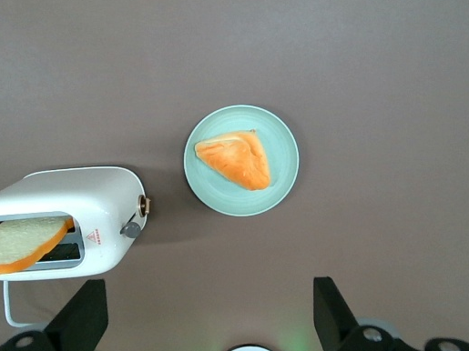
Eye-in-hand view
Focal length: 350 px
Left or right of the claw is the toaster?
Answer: Left.
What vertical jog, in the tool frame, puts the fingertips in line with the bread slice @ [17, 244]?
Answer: Move 10.2 cm down.
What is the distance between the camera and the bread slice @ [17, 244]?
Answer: I'd estimate 45.4 cm.
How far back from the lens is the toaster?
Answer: Depth: 50.3 cm.
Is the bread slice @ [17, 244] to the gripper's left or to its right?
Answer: I'd say left.
